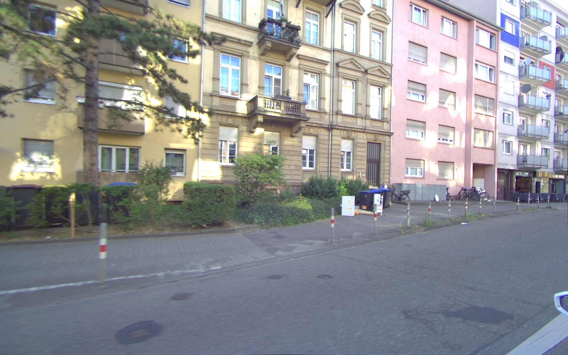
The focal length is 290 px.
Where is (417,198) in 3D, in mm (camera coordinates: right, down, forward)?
(9721, 1304, 21485)

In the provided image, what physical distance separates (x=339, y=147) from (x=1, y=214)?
16451 millimetres

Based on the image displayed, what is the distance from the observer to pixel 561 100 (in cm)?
3450

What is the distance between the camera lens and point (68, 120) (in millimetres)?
12602

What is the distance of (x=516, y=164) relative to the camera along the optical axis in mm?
29276

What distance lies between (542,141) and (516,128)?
5.82 m

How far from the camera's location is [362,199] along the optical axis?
14.6 m

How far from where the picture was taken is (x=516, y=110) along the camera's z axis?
30207 mm

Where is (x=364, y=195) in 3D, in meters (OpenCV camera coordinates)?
(3.95, 0.77, 14.62)

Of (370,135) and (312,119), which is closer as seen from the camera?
(312,119)

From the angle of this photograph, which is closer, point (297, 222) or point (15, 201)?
point (15, 201)

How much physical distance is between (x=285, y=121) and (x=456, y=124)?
16703mm

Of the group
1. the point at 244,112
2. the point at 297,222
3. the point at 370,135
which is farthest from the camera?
the point at 370,135

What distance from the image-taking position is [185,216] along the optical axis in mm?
7950

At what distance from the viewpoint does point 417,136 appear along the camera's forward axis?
903 inches

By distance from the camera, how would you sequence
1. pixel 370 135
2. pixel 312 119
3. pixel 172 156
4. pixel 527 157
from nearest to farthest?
1. pixel 172 156
2. pixel 312 119
3. pixel 370 135
4. pixel 527 157

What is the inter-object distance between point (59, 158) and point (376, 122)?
59.9 feet

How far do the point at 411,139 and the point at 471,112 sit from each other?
771 centimetres

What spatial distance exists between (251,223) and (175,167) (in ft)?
25.3

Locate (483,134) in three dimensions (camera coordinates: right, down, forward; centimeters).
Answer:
(1804, -397, 2661)

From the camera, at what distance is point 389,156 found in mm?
21494

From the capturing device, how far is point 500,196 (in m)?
29.4

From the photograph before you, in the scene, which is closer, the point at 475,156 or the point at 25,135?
the point at 25,135
